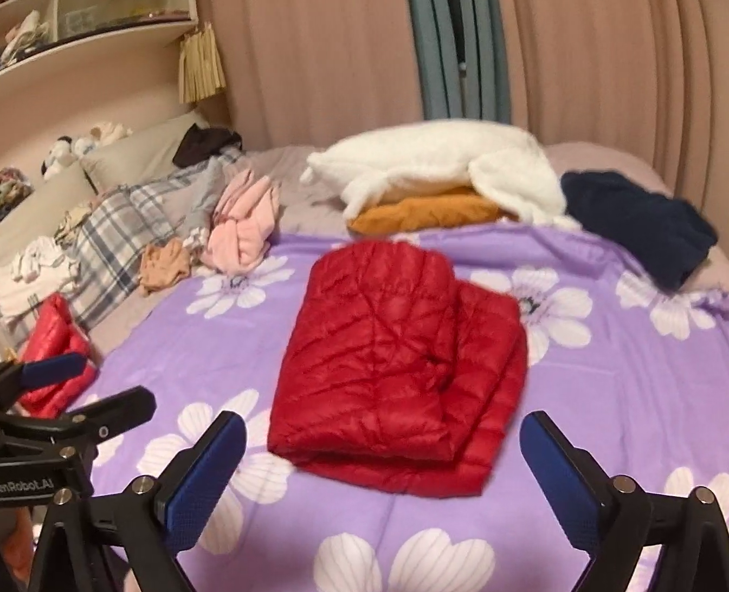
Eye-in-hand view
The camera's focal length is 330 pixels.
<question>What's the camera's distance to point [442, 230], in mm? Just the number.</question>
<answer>585</answer>
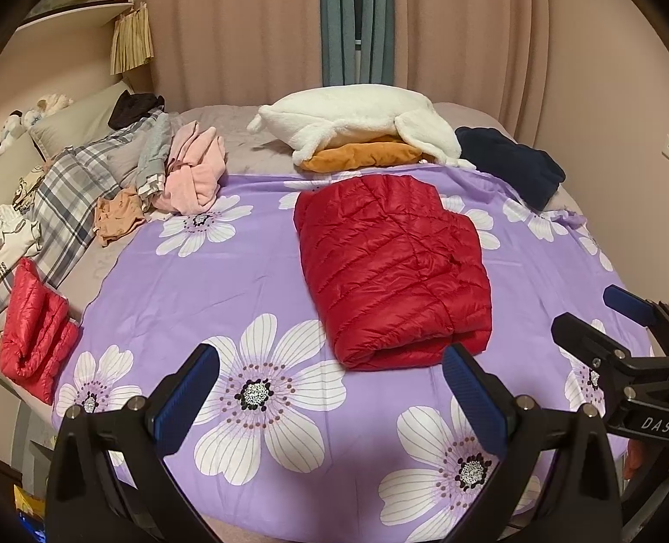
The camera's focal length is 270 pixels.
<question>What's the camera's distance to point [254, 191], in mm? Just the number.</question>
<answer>634</answer>
